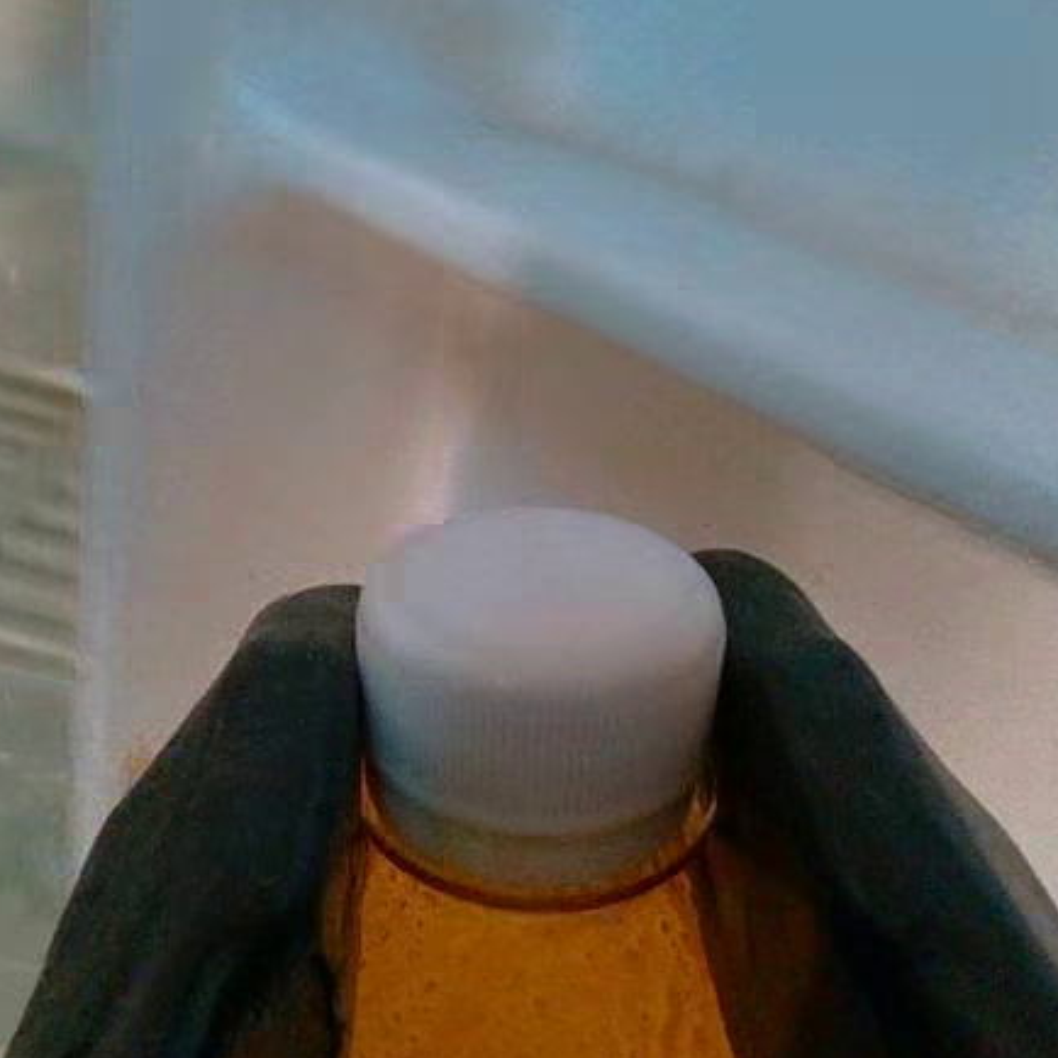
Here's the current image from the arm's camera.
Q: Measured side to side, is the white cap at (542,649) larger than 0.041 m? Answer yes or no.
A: no
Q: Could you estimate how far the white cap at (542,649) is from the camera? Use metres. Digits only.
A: 0.068
